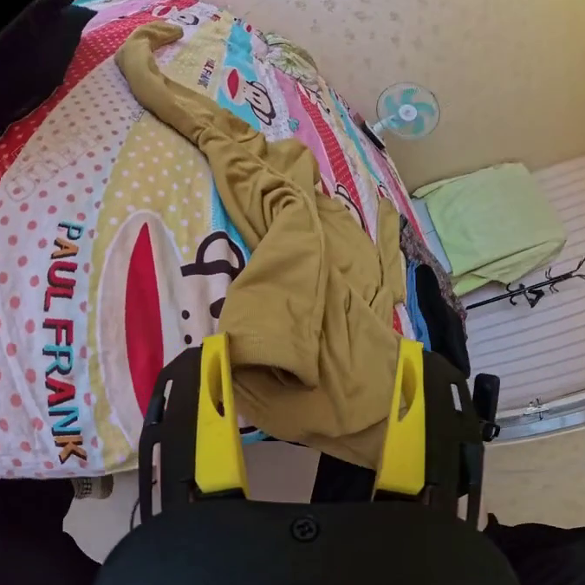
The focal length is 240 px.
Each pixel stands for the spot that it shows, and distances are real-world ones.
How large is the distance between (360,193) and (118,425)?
2.223 feet

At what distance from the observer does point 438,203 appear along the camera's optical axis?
1.805 m

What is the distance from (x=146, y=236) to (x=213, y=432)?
167 mm

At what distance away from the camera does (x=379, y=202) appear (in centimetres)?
71.6

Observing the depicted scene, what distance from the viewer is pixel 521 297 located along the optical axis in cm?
147.2

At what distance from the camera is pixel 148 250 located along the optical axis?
0.174 metres

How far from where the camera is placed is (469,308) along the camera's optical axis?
172.3cm

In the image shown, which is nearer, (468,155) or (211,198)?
(211,198)

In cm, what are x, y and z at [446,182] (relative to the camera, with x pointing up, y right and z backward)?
(101.2, 128.4, -176.9)

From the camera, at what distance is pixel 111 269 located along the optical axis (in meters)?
0.147

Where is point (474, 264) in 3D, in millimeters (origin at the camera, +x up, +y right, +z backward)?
(273, 1378, -1563)

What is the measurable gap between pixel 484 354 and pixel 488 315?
0.356m

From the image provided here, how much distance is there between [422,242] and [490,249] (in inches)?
43.13

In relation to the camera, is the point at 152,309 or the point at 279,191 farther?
the point at 279,191

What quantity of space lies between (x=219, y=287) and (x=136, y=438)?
13.4 cm

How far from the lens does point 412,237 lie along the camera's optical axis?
2.624 ft

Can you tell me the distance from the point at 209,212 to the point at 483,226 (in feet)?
6.893

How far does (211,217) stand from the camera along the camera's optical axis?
231mm

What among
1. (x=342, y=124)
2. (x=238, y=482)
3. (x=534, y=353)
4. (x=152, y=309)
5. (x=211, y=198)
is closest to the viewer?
(x=238, y=482)

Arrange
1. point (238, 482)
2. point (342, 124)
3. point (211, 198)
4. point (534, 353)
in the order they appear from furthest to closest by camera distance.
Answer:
point (534, 353) > point (342, 124) > point (211, 198) > point (238, 482)

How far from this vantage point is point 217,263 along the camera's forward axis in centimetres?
21.4

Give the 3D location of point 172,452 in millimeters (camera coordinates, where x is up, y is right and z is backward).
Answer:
(-48, -40, -61)

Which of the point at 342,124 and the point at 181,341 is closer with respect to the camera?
the point at 181,341
